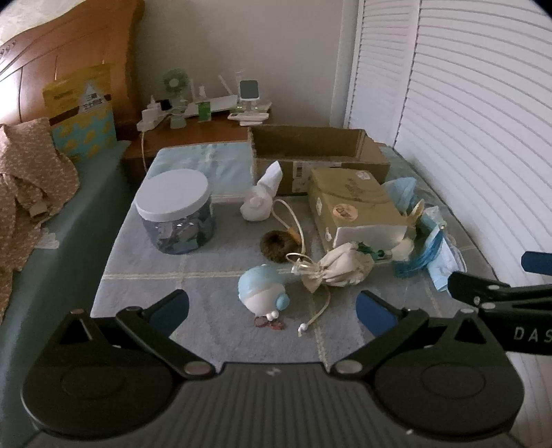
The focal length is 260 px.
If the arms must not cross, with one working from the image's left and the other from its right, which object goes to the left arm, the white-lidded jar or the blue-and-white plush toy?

the white-lidded jar

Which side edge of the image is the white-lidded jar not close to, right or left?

right

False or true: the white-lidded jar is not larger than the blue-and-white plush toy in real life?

false

